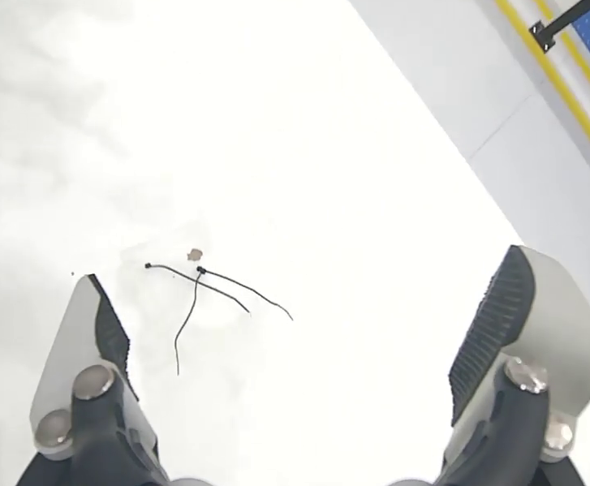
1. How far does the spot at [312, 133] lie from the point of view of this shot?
Looks like 42.8 cm.
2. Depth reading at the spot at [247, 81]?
I'd estimate 41.3 cm.
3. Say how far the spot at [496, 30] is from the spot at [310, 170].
roughly 174.8 cm
